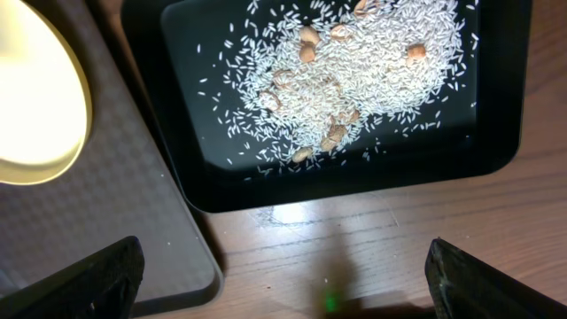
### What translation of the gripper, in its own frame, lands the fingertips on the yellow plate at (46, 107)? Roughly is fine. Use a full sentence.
The move is 23 cm left, 0 cm up and 20 cm forward.

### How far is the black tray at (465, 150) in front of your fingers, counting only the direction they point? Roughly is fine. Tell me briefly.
Around 16 cm forward.

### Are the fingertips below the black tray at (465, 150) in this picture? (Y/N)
Y.

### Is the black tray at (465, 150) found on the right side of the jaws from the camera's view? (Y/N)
Y

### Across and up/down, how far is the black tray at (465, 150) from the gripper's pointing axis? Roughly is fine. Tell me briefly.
Go 16 cm right and 3 cm down.

